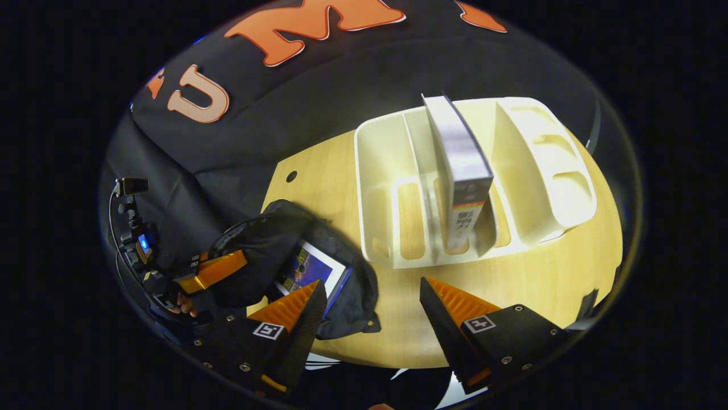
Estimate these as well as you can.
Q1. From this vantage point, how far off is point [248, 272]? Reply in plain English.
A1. Maybe 25.4 cm.

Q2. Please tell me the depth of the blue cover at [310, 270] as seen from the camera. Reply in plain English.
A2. About 35.0 cm from the camera.

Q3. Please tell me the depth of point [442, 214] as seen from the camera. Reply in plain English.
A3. It's about 32.7 cm away.

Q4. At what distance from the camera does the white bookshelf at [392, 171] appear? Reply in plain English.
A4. That's 37.3 cm.

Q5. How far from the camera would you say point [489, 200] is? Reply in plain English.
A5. That's 17.3 cm.

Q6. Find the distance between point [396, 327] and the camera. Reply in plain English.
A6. Maybe 26.4 cm.

